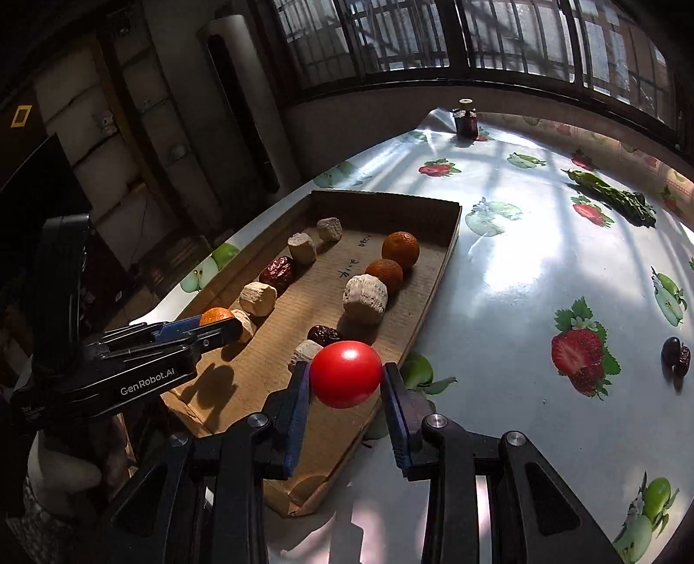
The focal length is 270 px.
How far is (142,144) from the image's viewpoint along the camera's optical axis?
1.25 meters

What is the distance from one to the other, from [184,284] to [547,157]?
27.37 inches

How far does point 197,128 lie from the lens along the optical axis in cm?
143.0

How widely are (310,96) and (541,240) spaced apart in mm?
1843

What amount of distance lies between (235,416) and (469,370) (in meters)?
0.18

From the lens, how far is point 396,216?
0.982ft

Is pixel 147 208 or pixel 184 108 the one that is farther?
pixel 147 208

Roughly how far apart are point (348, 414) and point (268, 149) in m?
1.89

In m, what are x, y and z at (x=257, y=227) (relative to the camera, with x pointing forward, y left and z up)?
(0.353, 0.123, 0.077)

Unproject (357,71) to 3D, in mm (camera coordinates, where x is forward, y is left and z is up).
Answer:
(1283, -68, 1306)

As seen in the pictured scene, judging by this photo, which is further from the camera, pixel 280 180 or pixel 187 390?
pixel 280 180

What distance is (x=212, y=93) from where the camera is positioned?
135.1 centimetres

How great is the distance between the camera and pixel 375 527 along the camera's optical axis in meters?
0.11

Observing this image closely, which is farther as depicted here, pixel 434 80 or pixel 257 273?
pixel 434 80

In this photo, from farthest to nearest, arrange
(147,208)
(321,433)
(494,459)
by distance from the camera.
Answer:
1. (147,208)
2. (321,433)
3. (494,459)

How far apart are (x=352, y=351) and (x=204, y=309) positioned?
20.4 centimetres

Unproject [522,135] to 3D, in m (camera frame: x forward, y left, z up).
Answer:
(0.479, -0.426, 0.367)

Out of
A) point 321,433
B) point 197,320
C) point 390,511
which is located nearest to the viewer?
point 390,511

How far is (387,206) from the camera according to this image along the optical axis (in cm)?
30.0

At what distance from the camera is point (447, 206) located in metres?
0.26

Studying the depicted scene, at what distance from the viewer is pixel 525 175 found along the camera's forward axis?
352mm

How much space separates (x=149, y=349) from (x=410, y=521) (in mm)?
179

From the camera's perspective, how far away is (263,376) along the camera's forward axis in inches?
7.81
